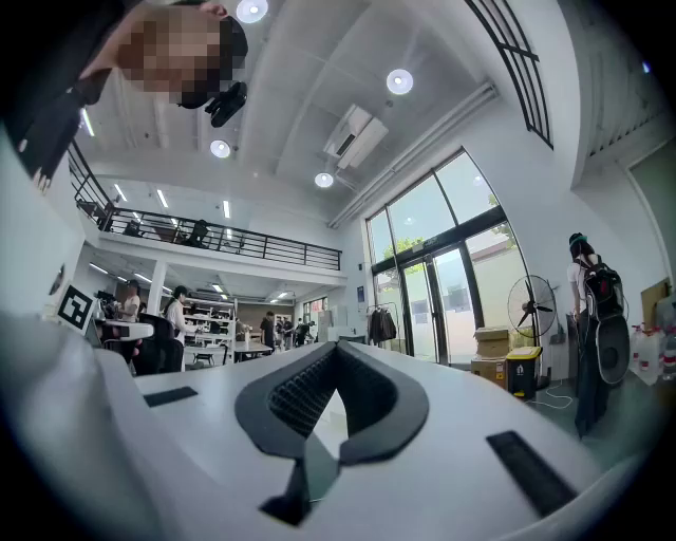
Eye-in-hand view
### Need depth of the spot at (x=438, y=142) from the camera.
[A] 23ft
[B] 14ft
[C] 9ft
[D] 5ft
C

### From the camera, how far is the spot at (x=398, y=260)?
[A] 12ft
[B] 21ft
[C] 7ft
A

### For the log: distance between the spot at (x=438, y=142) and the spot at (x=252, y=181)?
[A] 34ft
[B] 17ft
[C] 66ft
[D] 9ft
B

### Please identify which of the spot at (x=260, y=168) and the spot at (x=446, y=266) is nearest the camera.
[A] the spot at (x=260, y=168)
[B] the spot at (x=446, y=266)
B

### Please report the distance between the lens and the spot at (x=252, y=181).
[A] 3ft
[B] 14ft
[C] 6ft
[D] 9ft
B

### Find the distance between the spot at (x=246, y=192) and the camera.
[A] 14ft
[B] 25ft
A

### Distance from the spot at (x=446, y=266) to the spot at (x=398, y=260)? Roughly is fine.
4ft

